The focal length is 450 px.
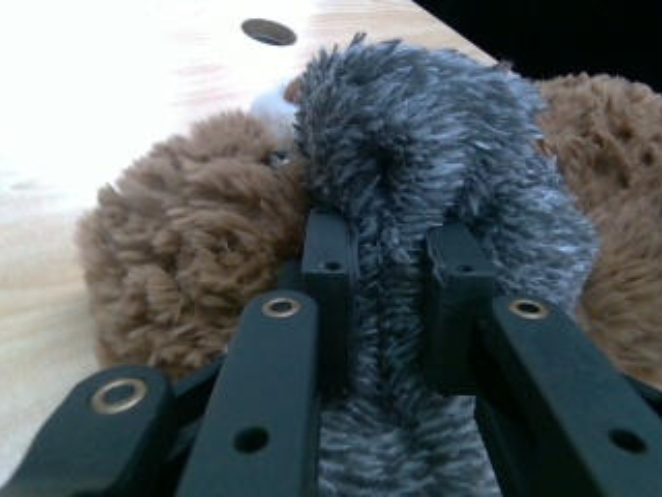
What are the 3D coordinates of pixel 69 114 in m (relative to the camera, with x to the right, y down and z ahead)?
(-0.152, -0.078, 0.268)

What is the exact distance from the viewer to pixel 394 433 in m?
0.09

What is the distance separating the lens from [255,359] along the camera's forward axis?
0.212 ft

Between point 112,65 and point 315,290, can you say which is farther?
point 112,65

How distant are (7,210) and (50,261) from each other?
0.125ft

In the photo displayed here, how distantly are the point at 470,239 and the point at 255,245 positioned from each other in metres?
0.06

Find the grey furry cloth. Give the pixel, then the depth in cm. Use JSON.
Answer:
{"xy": [431, 156], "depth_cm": 9.7}

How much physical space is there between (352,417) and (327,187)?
0.05 m

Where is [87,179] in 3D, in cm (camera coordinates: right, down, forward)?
(-12.6, -3.6, 23.9)

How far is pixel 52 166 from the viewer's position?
23.9 centimetres

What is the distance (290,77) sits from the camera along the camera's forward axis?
360mm

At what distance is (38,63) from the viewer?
293 millimetres

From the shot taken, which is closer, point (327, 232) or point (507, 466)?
point (507, 466)

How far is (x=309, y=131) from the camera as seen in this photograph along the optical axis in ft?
0.34

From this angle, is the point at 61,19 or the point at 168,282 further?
the point at 61,19

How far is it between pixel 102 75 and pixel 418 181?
282 millimetres

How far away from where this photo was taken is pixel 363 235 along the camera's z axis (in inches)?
3.94

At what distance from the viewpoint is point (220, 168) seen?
5.15 inches
